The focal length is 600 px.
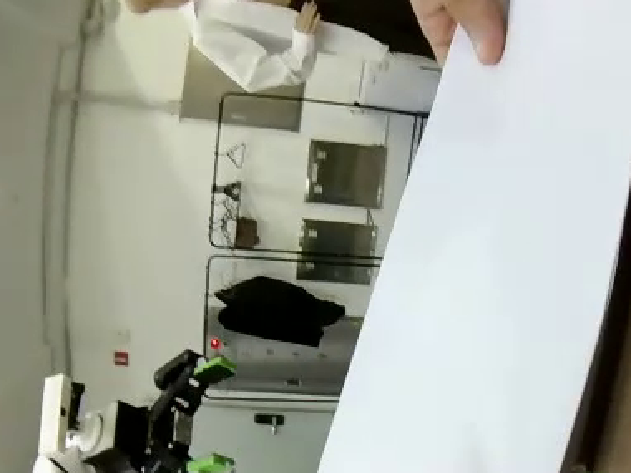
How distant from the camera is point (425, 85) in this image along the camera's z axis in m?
3.957

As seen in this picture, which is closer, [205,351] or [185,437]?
[185,437]

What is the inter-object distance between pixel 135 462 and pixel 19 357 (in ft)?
11.911

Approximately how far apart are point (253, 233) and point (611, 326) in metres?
3.955

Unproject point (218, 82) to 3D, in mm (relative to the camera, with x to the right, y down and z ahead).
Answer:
(-692, -1081, 4094)

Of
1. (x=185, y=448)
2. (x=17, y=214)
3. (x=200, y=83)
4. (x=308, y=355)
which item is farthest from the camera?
(x=308, y=355)

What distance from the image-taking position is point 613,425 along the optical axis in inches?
15.37

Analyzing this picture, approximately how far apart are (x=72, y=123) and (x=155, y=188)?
2.578ft

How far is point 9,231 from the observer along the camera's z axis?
132.93 inches

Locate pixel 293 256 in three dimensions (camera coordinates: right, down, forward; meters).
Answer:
(-0.164, 0.142, 4.346)

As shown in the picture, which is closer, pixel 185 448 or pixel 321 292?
pixel 185 448

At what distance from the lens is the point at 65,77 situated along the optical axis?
3.889 m

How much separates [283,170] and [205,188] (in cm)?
56.7

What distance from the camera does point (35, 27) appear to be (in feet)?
10.619

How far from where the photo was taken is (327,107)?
418.6 cm

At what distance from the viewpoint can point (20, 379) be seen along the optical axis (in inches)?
144.22

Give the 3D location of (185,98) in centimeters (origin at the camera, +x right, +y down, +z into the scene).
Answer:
(-92.5, -97.2, 410.3)

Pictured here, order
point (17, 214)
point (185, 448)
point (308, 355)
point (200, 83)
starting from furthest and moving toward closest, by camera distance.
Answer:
point (308, 355), point (200, 83), point (17, 214), point (185, 448)

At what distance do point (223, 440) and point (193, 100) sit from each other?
2.618 metres

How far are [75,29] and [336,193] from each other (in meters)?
2.229

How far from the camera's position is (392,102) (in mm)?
3990

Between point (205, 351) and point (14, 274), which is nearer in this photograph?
point (14, 274)

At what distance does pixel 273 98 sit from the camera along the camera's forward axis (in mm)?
4141
